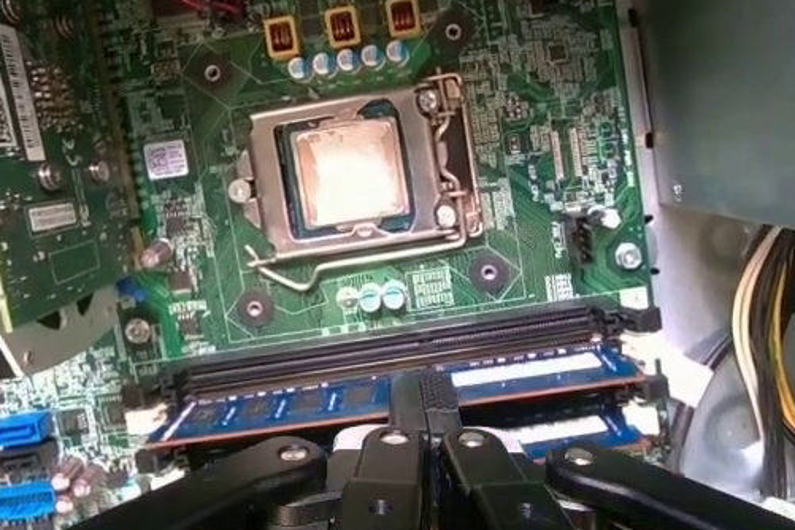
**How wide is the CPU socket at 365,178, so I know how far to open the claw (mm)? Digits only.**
51

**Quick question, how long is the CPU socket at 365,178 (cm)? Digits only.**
7.3

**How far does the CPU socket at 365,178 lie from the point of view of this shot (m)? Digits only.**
0.191

